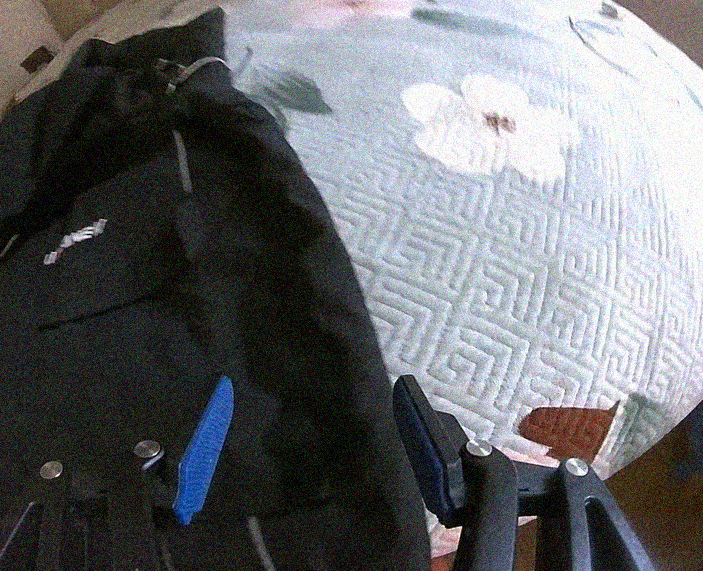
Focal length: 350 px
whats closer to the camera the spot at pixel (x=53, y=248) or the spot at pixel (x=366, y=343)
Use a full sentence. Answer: Between the spot at pixel (x=53, y=248) and the spot at pixel (x=366, y=343), the lens is nearest to the spot at pixel (x=366, y=343).
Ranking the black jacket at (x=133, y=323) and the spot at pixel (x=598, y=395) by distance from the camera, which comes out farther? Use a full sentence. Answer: Given the black jacket at (x=133, y=323) and the spot at pixel (x=598, y=395), the farther one from the lens is the black jacket at (x=133, y=323).
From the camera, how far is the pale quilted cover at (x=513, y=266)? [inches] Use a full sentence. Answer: The range from the camera to the pale quilted cover at (x=513, y=266) is 8.0 inches.
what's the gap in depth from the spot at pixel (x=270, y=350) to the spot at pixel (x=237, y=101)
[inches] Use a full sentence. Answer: How much farther the spot at pixel (x=237, y=101) is than the spot at pixel (x=270, y=350) from the camera: 2.5 inches.
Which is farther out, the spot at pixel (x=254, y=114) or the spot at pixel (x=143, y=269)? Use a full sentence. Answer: Comparing how far the spot at pixel (x=254, y=114) and the spot at pixel (x=143, y=269) are from the camera, the farther is the spot at pixel (x=254, y=114).
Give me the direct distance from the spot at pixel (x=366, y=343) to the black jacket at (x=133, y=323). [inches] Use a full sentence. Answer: The estimated distance from the black jacket at (x=133, y=323) to the spot at pixel (x=366, y=343) is 5.8 inches.
